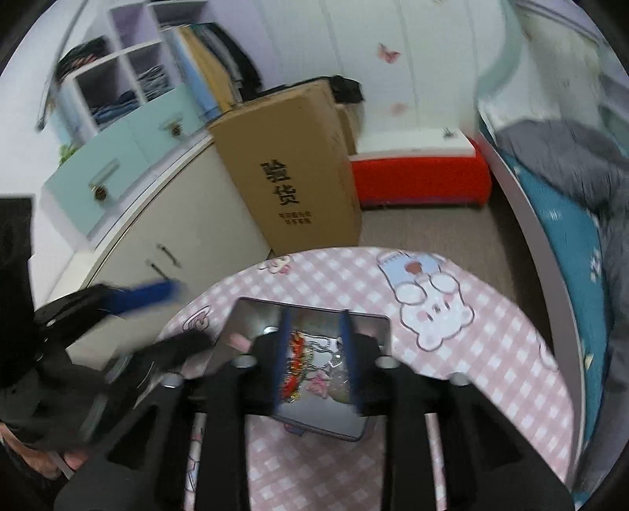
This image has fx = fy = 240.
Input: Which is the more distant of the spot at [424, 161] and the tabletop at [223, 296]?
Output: the spot at [424, 161]
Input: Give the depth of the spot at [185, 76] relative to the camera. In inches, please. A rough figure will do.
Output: 29 inches
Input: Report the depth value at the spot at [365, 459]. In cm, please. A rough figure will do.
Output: 15 centimeters
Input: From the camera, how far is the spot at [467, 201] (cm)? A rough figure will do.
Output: 113 centimeters
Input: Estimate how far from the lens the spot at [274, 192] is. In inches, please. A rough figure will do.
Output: 39 inches
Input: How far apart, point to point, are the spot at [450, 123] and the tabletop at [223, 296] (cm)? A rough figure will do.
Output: 149 centimeters
